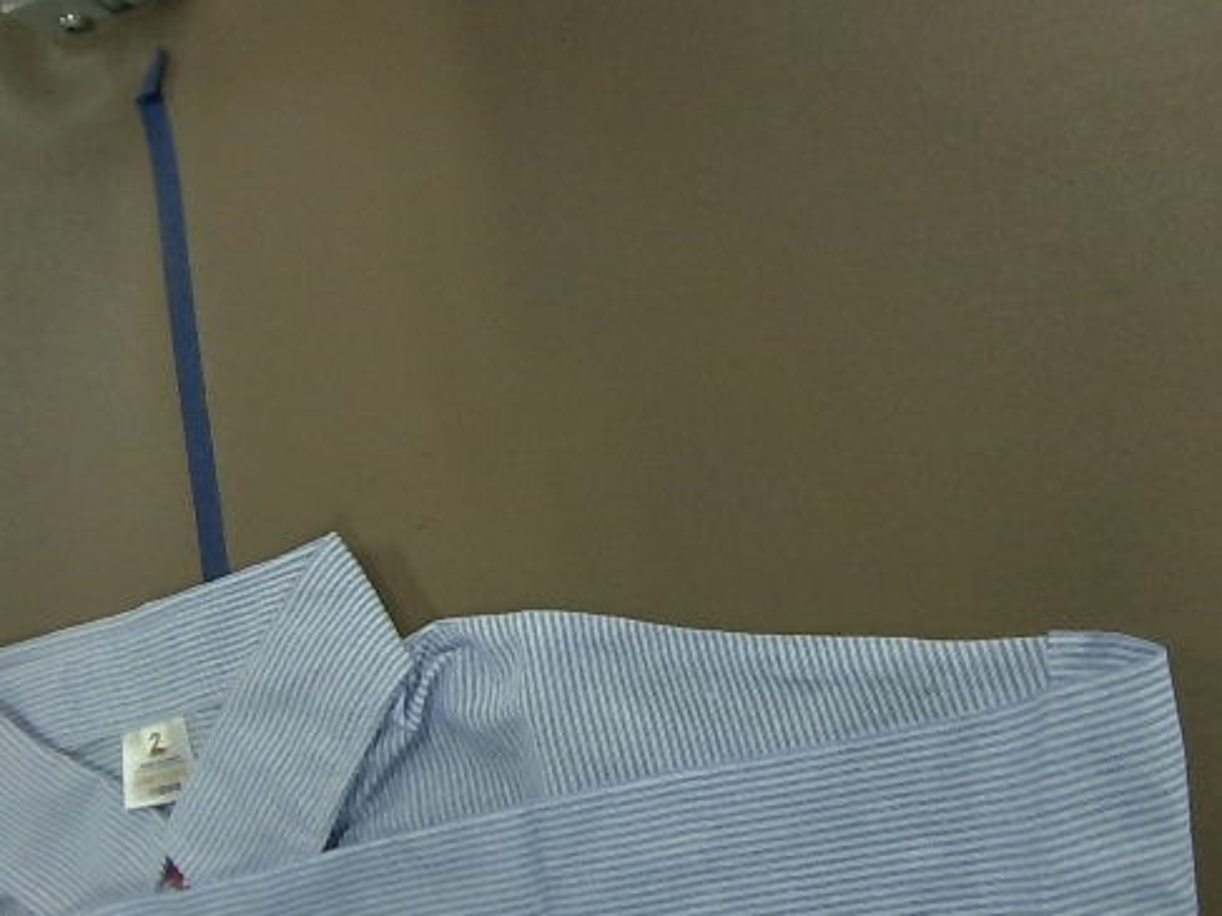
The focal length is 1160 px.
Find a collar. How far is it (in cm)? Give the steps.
Location: (287, 656)
Edges: (128, 612), (217, 876)
Size in pixels = sqrt((217 - 128)**2 + (876 - 612)**2) = 279 px
Actual size ~ 8.7 cm
Depth = focal length * actual size / size in pixels = 1160 * 8.7 / 279 = 36.2 cm
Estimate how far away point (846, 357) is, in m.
0.296
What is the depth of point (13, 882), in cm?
37.2
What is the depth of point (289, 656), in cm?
34.2
